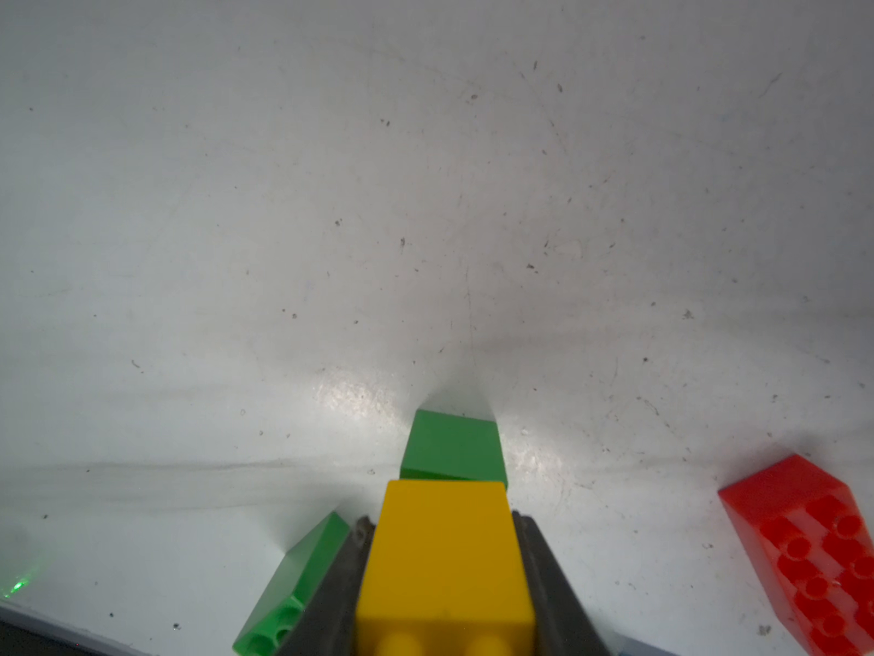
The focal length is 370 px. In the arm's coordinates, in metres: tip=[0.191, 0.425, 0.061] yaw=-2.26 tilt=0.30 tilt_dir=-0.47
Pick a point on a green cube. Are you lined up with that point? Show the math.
Green cube: at (454, 449)
Going straight down, the gripper lands at: (457, 445)
Offset right in the picture ≈ -0.001 m
Offset up in the picture ≈ 0.009 m
Picture right, in the arm's axes = (cos(yaw), sin(yaw)) = (cos(-2.26), sin(-2.26)) = (-0.636, -0.772)
Picture up, in the arm's axes = (-sin(yaw), cos(yaw)) = (0.772, -0.636)
Move = offset right × picture right + offset up × picture up = -0.001 × (-0.636, -0.772) + 0.009 × (0.772, -0.636) = (0.008, -0.005) m
Goal = tip + move = (0.191, 0.425) + (0.008, -0.005) = (0.199, 0.420) m
Distance to move = √(0.008² + (-0.005)²) = 0.009 m
Lined up (within 0.02 m)? 0.009 < 0.02, so yes
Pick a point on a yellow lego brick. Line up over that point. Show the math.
Yellow lego brick: at (443, 602)
Going straight down, the gripper lands at: (457, 445)
Offset right in the picture ≈ 0.000 m
Offset up in the picture ≈ 0.011 m, ignoring height (the point only appears below the landing spot because of the viewpoint)
Picture right, in the arm's axes = (cos(yaw), sin(yaw)) = (cos(-2.26), sin(-2.26)) = (-0.636, -0.772)
Picture up, in the arm's axes = (-sin(yaw), cos(yaw)) = (0.772, -0.636)
Move = offset right × picture right + offset up × picture up = 0.000 × (-0.636, -0.772) + 0.011 × (0.772, -0.636) = (0.008, -0.007) m
Goal = tip + move = (0.191, 0.425) + (0.008, -0.007) = (0.199, 0.418) m
Distance to move = √(0.008² + (-0.007)²) = 0.011 m
Already lined up (within 0.02 m)? 0.011 < 0.02, so yes
